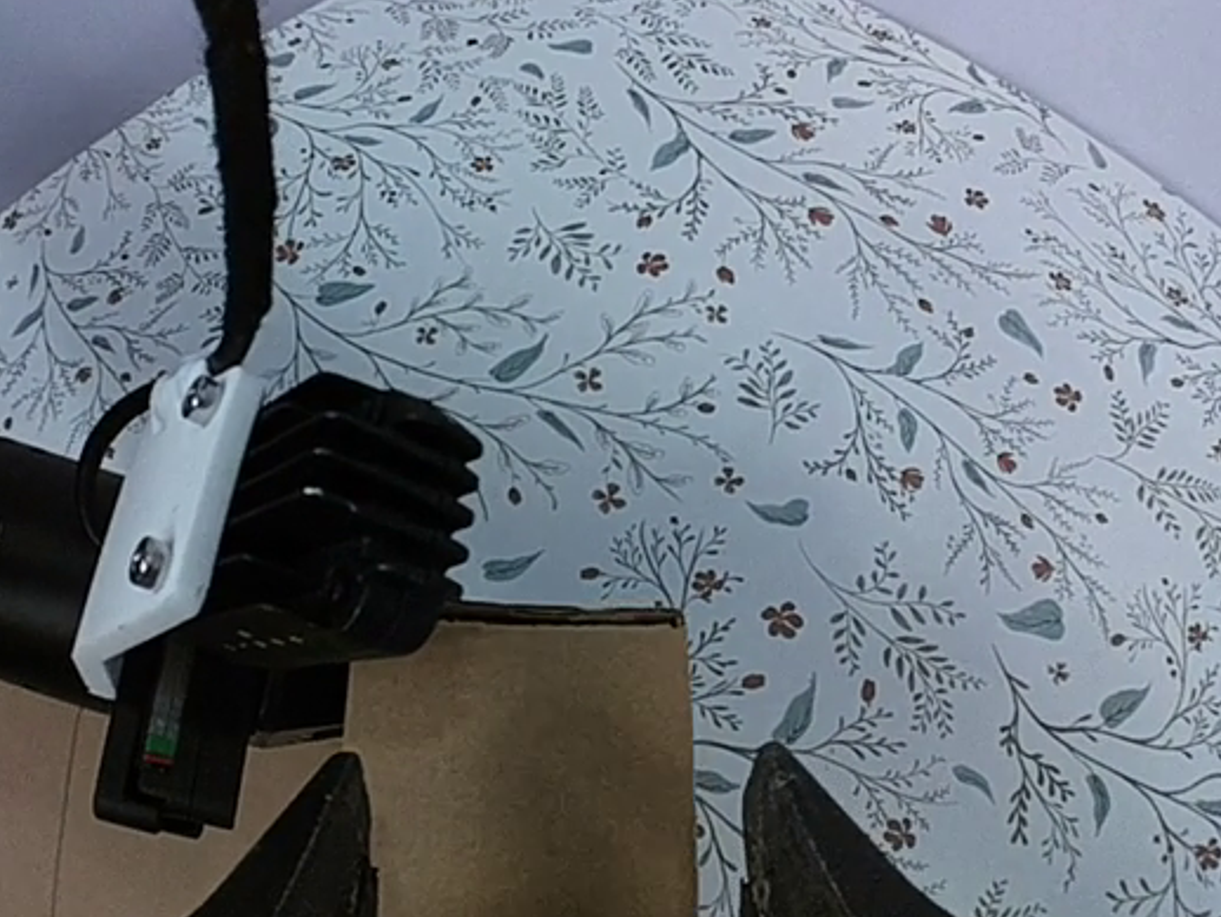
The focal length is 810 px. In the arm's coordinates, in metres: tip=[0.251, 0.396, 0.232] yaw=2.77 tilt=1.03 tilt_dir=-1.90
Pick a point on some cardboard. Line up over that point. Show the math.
Cardboard: at (524, 748)
Going straight down, the gripper lands at: (571, 803)
Offset right in the image ≈ -0.008 m
Offset up in the image ≈ 0.010 m
Image right, in the arm's axes = (cos(yaw), sin(yaw)) = (cos(2.77), sin(2.77)) = (-0.932, 0.363)
Image up, in the arm's axes = (-sin(yaw), cos(yaw)) = (-0.363, -0.932)
Move = offset right × image right + offset up × image up = -0.008 × (-0.932, 0.363) + 0.010 × (-0.363, -0.932) = (0.004, -0.012) m
Goal = tip + move = (0.251, 0.396) + (0.004, -0.012) = (0.255, 0.384) m
Length of the move = √(0.004² + (-0.012)²) = 0.013 m
Lined up to begin with (within 0.02 m)? 0.013 < 0.02, so yes
